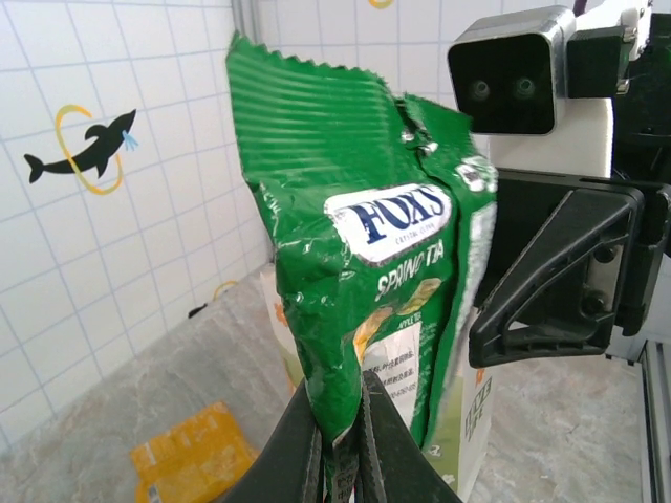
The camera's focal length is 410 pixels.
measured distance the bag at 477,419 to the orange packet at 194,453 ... 13 inches
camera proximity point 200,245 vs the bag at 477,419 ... The bag at 477,419
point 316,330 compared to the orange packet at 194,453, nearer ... Point 316,330
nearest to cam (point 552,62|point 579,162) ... Point 552,62
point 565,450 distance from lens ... 19 inches
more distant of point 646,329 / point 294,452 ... Point 646,329
